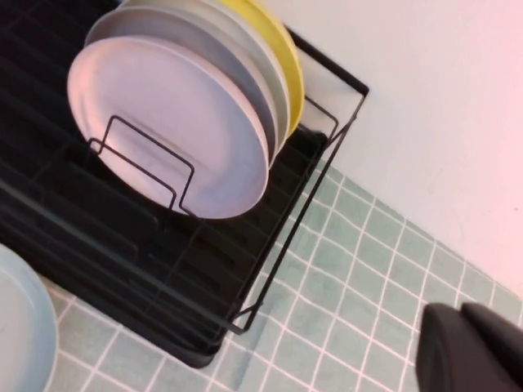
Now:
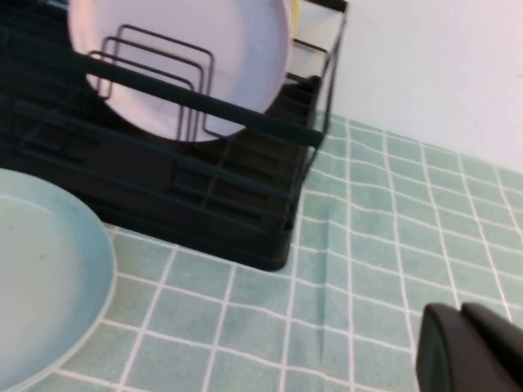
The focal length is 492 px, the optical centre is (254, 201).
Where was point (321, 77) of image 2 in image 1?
[328, 142]
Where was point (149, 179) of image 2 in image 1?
[116, 253]
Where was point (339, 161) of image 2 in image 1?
[312, 236]
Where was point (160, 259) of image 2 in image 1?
[102, 340]
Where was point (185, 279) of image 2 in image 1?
[117, 366]
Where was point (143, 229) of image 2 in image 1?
[95, 306]
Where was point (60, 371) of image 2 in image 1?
out of view
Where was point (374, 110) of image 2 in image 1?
[372, 182]
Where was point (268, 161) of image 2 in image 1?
[238, 239]
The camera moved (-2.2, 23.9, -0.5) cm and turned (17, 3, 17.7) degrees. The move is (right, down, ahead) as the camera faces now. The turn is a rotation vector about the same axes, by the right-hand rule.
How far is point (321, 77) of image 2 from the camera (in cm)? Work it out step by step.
Match in image 1: (328, 142)
Lens distortion: small
Without the rotation = (328, 142) rotated by (-17, -3, -17.7) degrees = (303, 271)
Disparity in y = 271 − 77 = 194 px
Pixels from centre = 271 − 201 = 70 px
Depth = (focal length × move down − pixels from centre × move ahead) ÷ disparity = (492 × 23.9 − 70 × (-0.5)) ÷ 194 = (11758.8 − (-35)) ÷ 194 = 11793.8 ÷ 194 = 60.8 cm
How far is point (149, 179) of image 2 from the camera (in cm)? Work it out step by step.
Match in image 1: (116, 253)
Lens distortion: small
Without the rotation = (116, 253) rotated by (-17, -3, -17.7) degrees = (123, 460)
Disparity in y = 460 − 179 = 281 px
Pixels from centre = 460 − 201 = 259 px
Depth = (focal length × move down − pixels from centre × move ahead) ÷ disparity = (492 × 23.9 − 259 × (-0.5)) ÷ 281 = (11758.8 − (-129.5)) ÷ 281 = 11888.3 ÷ 281 = 42.3 cm
